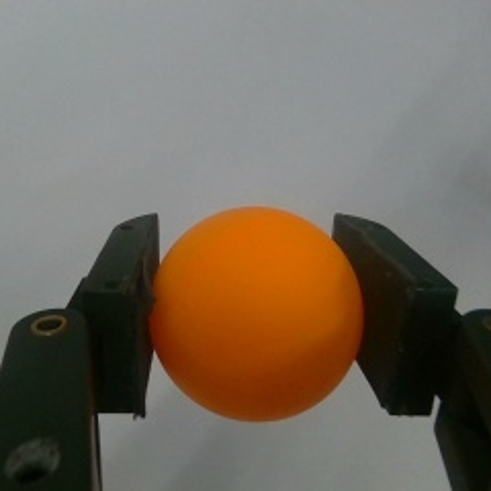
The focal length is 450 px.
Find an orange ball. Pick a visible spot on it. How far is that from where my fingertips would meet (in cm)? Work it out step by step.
Where the fingertips would meet: pixel (240, 253), depth ~ 11.2 cm
Orange ball: pixel (256, 322), depth ~ 8.0 cm
Ahead = object depth - fingertip depth = 8.0 - 11.2 = -3.2 cm
Right of the fingertips ~ 0.0 cm
Down from the fingertips ~ 1.2 cm
Total distance = sqrt(ahead**2 + right**2 + down**2) = sqrt((-3.2)**2 + 0.0**2 + 1.2**2) = 3.4 cm
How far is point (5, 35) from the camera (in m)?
0.222
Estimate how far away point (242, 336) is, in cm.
8.1
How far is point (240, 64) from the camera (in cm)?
24.9
